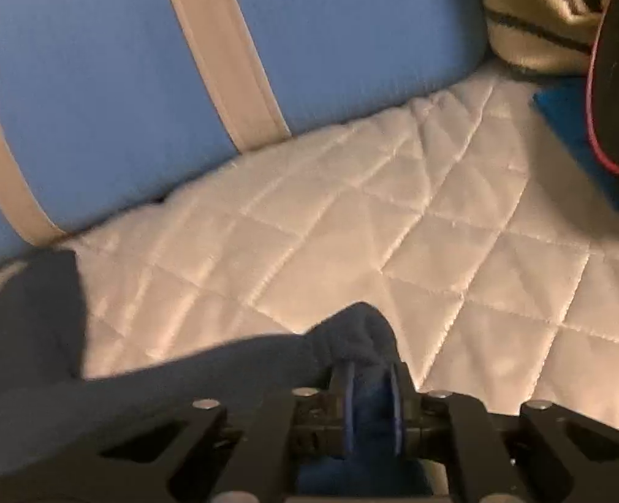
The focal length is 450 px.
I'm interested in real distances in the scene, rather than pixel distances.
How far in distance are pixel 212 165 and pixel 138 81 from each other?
0.283 feet

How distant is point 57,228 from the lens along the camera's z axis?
358 mm

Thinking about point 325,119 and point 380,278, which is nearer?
point 380,278

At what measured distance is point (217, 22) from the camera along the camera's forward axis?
275 mm

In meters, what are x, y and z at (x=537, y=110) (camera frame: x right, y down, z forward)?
(0.141, -0.090, 0.247)

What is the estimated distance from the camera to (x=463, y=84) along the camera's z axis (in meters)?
0.30

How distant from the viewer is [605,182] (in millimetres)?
189

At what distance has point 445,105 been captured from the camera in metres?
0.29

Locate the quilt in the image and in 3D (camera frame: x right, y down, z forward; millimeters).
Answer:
[431, 229], at (61, -11, 220)

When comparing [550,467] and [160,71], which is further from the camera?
[160,71]

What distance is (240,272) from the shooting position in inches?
9.35

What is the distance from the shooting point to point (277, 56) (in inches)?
11.38

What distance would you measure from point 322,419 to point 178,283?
18.3 centimetres

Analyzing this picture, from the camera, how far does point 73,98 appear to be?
0.30m

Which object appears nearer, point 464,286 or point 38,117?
point 464,286

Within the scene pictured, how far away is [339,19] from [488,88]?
113 millimetres

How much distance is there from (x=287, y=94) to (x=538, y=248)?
20.0 cm

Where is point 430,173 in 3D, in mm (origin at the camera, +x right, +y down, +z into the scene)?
(69, -45, 251)
